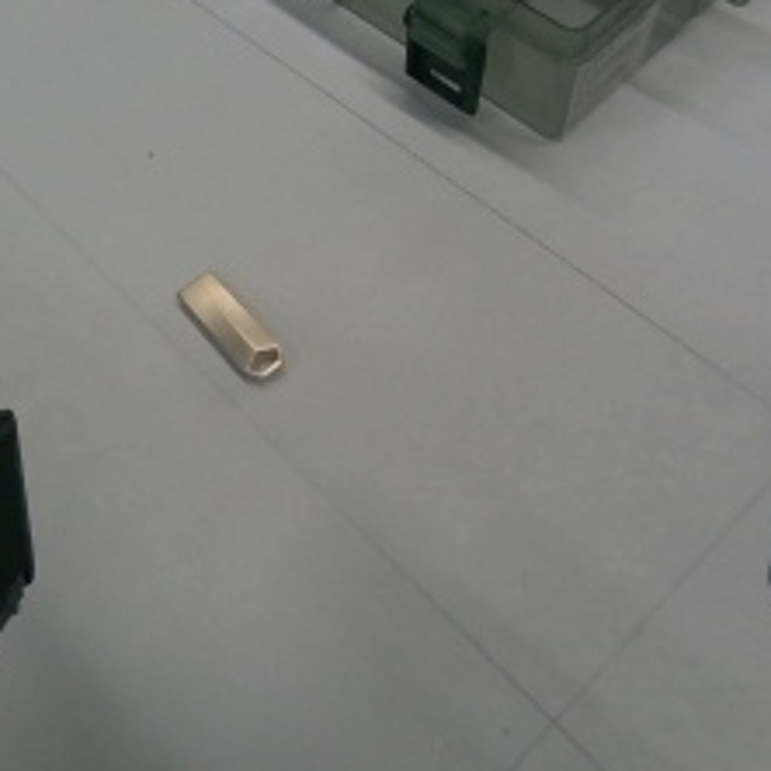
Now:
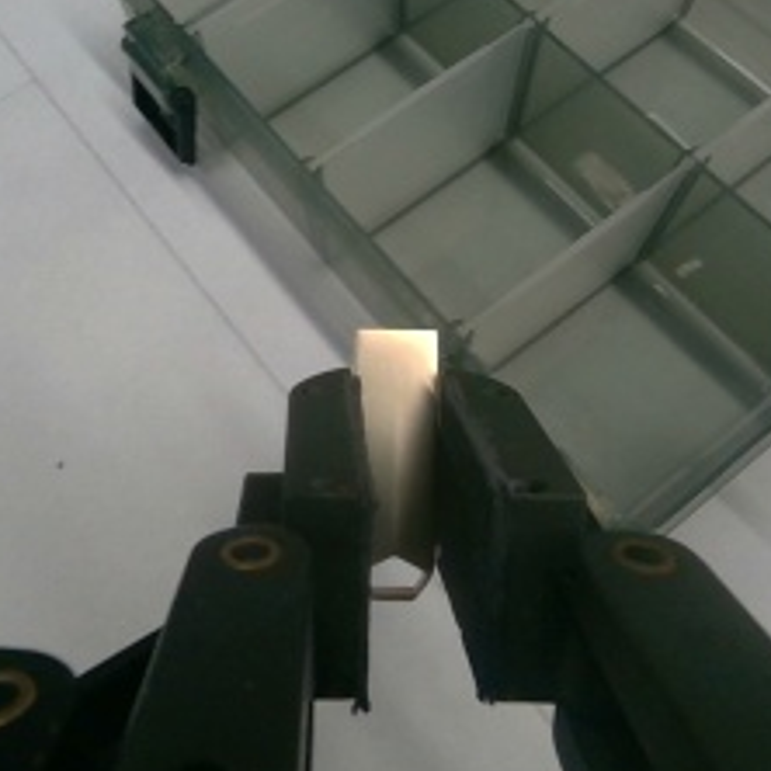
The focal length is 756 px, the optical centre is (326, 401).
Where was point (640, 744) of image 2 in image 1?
on the gripper
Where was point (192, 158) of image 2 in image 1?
out of view
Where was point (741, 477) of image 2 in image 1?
[665, 84]
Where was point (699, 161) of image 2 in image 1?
out of view
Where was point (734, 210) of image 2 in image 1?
out of view
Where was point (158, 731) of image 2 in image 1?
on the gripper
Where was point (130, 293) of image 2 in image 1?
[188, 47]
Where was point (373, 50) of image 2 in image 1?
out of view
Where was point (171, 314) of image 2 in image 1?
[222, 54]
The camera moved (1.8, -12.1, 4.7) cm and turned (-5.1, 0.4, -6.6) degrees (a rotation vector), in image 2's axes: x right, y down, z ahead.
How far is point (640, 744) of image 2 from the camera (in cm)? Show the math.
In image 1: it moves with the camera, so can't triangulate
Depth by eye ≈ 5.7 cm
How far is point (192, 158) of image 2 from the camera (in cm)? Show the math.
In image 1: out of view, so can't triangulate
Depth by eye ≈ 20.3 cm
